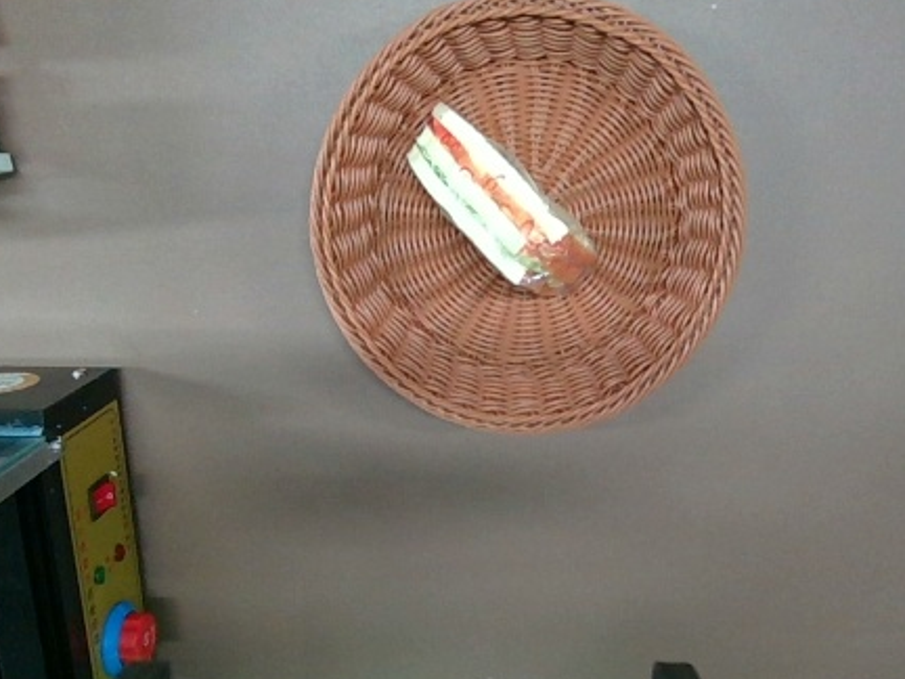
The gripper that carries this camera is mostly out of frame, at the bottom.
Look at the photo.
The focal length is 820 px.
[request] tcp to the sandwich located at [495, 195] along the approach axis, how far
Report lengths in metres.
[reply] Roughly 0.365 m ahead of the tips.
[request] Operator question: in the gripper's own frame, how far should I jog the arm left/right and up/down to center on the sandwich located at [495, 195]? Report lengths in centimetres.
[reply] You'd move 2.4 cm to the right and 12.9 cm up.
